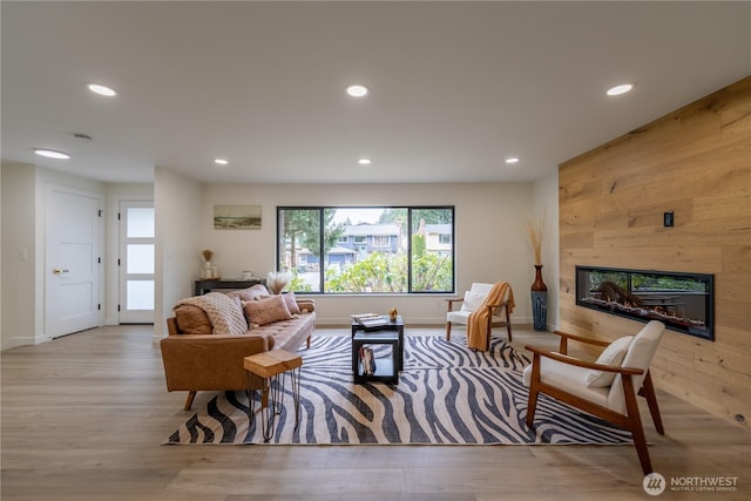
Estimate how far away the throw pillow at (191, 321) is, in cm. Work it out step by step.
Edge pixels: (175, 319), (209, 319)
True size ≈ 29.1 cm
Apparent size = 209 − 175 = 34 px
Focal length ≈ 320 px
Depth = focal length × true size ÷ apparent size = 320 × 29.1 ÷ 34 = 273.9 cm
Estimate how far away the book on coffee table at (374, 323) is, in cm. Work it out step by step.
Edge pixels: (360, 324), (389, 320)
True size ≈ 32.6 cm
Apparent size = √((389 − 360)² + (324 − 320)²) = 29 px
Depth = focal length × true size ÷ apparent size = 320 × 32.6 ÷ 29 = 359.7 cm
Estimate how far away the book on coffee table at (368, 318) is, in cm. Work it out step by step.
Edge pixels: (352, 319), (381, 317)
True size ≈ 33.5 cm
Apparent size = √((381 − 352)² + (319 − 317)²) = 29 px
Depth = focal length × true size ÷ apparent size = 320 × 33.5 ÷ 29 = 369.7 cm
